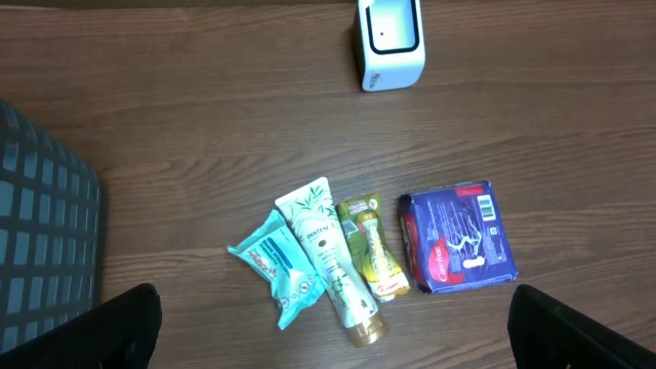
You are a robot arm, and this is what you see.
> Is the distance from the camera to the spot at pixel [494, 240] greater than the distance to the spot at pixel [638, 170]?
no
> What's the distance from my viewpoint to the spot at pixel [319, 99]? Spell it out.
fifty centimetres
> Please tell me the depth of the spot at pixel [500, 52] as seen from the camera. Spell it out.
fifty-six centimetres
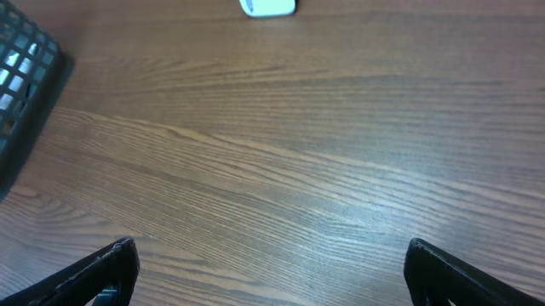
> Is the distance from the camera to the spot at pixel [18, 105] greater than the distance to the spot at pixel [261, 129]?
yes
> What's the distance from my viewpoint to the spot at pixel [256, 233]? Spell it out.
thirty-three centimetres
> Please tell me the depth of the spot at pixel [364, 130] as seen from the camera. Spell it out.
thirty-three centimetres
